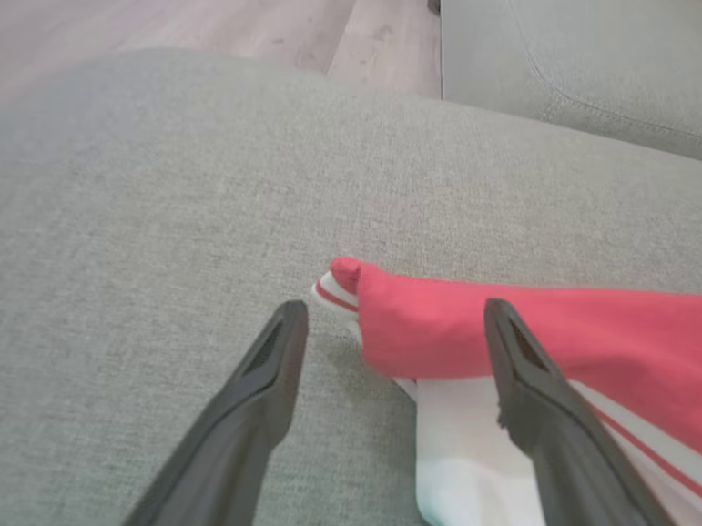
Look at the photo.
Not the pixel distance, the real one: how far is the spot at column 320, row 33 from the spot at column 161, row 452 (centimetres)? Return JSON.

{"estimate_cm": 135.2}

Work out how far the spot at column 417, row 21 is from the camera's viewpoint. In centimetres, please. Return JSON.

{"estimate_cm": 149.0}

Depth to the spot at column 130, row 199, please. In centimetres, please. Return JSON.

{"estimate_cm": 20.4}

